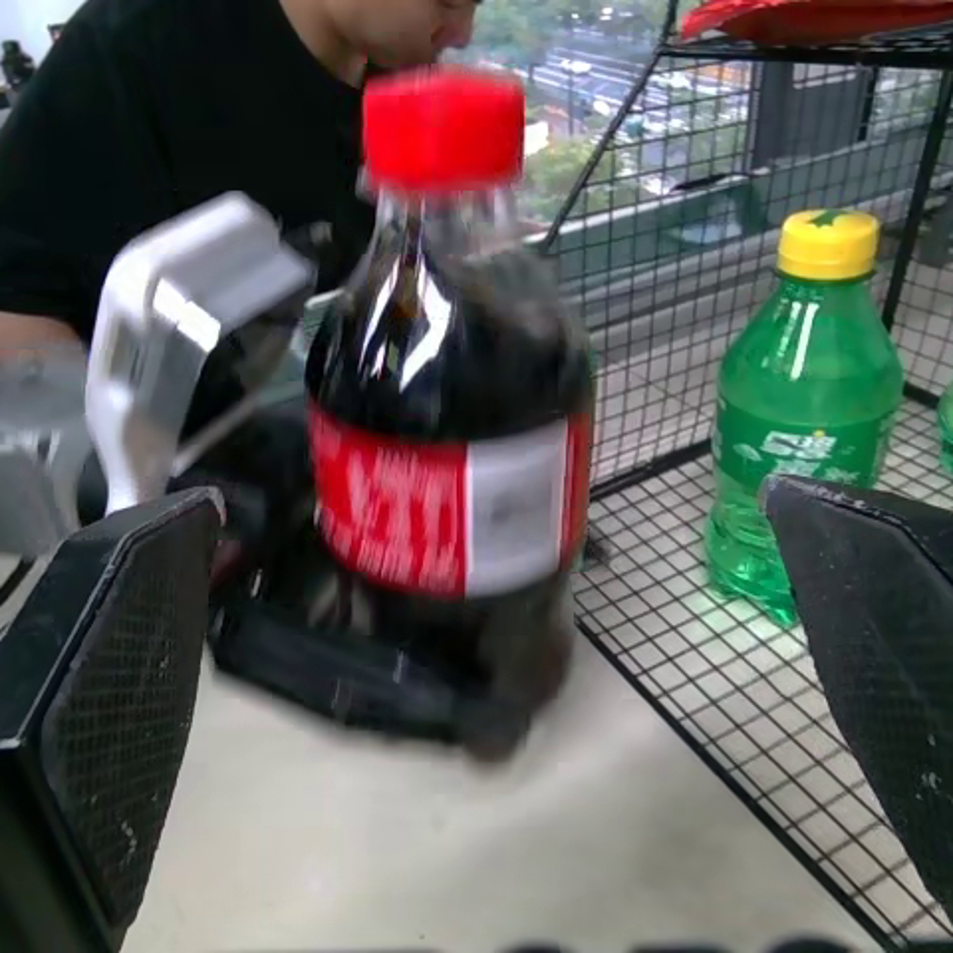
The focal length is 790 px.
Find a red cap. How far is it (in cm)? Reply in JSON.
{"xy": [441, 128], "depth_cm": 12.8}
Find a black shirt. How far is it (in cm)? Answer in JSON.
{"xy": [163, 108], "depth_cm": 61.2}
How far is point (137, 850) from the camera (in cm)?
7.1
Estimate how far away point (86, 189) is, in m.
0.613
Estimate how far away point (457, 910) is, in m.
0.236
